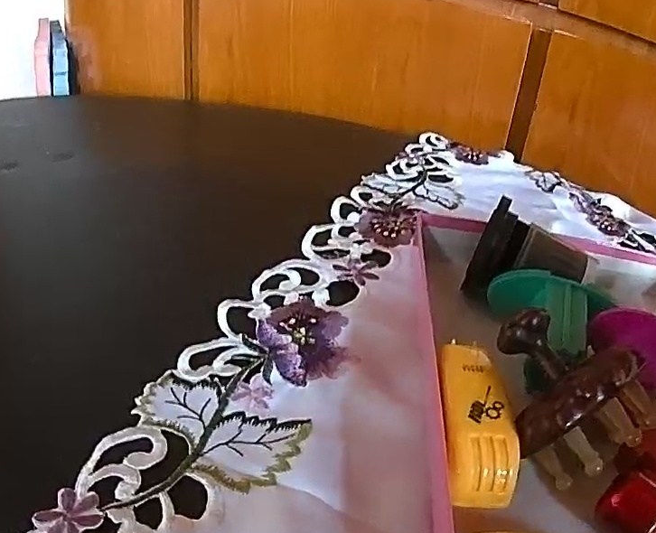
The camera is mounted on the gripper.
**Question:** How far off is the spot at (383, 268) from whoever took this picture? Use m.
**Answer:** Its depth is about 0.330 m.

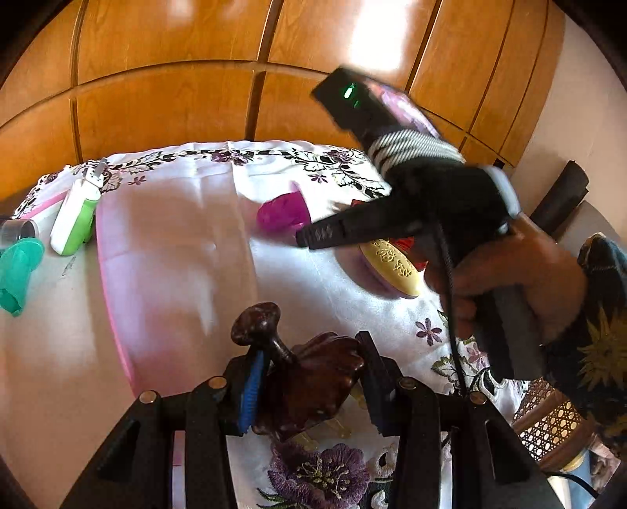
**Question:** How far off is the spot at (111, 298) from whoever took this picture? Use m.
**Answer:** Its depth is about 0.133 m.

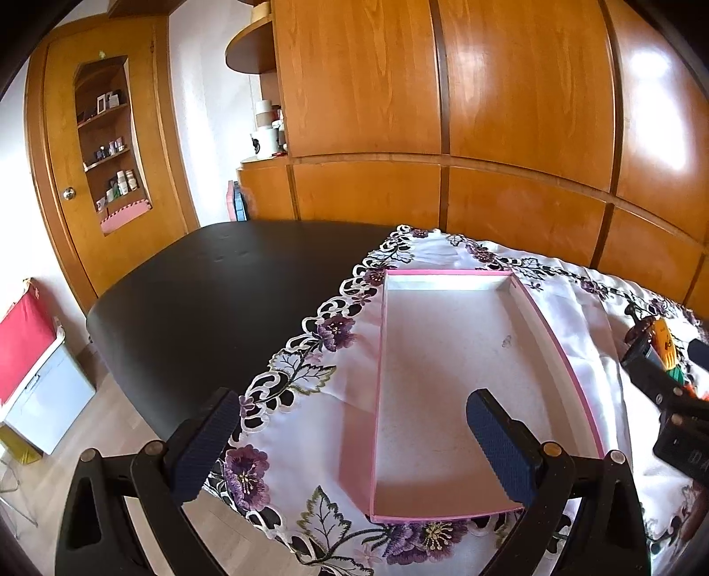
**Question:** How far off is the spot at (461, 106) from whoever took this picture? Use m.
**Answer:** Its depth is about 0.390 m.

